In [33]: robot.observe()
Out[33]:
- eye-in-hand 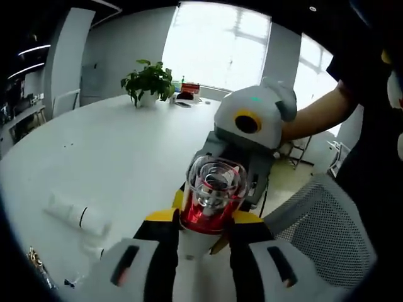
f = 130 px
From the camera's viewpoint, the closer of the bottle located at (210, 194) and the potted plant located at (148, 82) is the bottle.
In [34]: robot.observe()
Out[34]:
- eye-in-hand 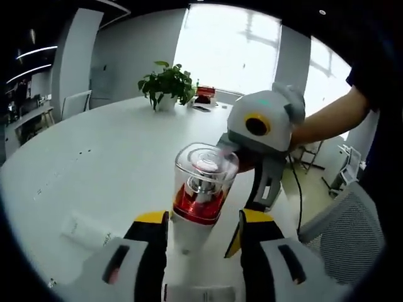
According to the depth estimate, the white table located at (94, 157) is 29.0 centimetres from the camera.
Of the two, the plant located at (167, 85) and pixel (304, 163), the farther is pixel (304, 163).
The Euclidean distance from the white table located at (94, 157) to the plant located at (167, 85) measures 58.7 centimetres.
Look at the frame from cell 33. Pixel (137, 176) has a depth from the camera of 27.9 centimetres.
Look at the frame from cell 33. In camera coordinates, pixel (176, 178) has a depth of 30.8 centimetres.
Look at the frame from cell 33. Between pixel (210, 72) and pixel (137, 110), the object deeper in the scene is pixel (210, 72).
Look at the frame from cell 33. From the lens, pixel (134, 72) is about 67.7 centimetres away.
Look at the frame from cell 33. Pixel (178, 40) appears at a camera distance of 175.3 centimetres.
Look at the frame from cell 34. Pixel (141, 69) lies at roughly 203.4 centimetres from the camera.
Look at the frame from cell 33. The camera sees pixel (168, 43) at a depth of 179.0 centimetres.
